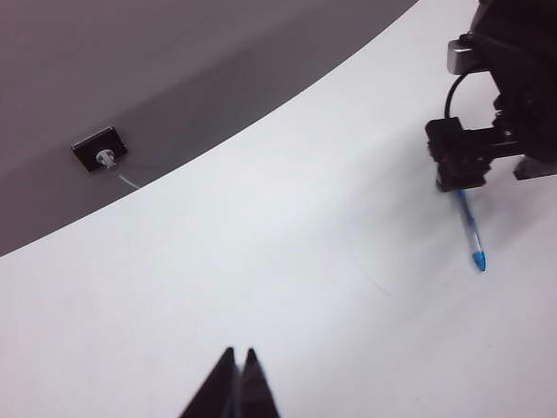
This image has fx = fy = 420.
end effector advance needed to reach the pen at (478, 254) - 259 millimeters.
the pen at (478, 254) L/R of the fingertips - Right.
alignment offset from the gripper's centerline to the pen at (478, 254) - Right by 193 millimeters, down by 163 millimeters.
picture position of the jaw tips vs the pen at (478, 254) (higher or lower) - Lower.
